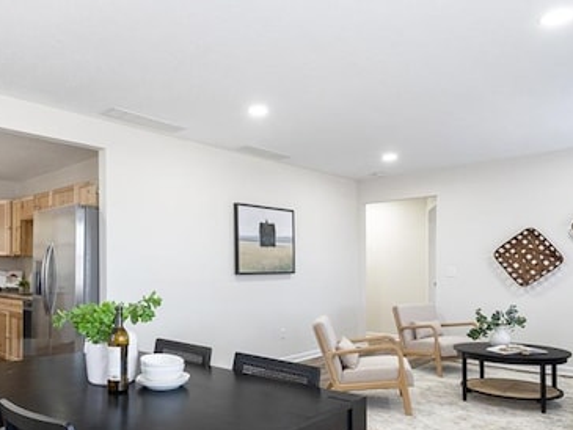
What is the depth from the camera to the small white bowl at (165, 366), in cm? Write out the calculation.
Edges: (139, 366), (185, 366)
True size across the line of sight ≈ 17.7 cm
Size in pixels = 185 - 139 = 46 px
Focal length ≈ 480 px
Distance = focal length × true size / size in pixels = 480 × 17.7 / 46 = 184.7 cm
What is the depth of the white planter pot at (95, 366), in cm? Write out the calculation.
Edges: (96, 343), (95, 385)
True size across the line of sight ≈ 17.1 cm
Size in pixels = √((96 - 95)² + (385 - 343)²) = 42 px
Distance = focal length × true size / size in pixels = 480 × 17.1 / 42 = 195.4 cm
